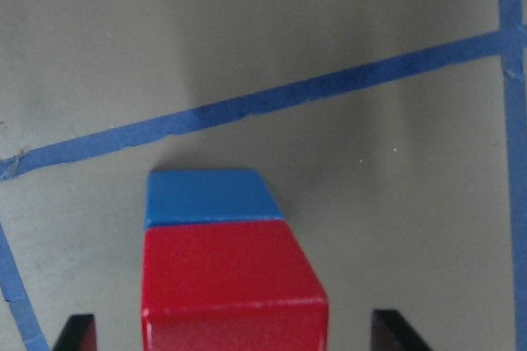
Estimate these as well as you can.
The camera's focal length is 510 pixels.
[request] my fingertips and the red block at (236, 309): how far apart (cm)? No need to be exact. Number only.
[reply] 3
